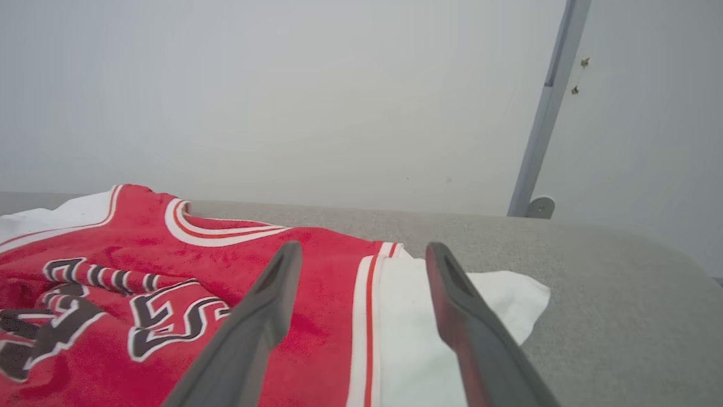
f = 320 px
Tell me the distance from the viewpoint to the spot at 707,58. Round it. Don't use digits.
Forty-two centimetres
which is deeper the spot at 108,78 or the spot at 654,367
The spot at 108,78
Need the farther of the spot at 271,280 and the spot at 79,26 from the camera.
The spot at 79,26
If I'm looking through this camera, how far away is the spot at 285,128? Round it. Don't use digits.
Forty-eight centimetres
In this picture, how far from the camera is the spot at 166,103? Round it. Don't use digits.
Forty-seven centimetres
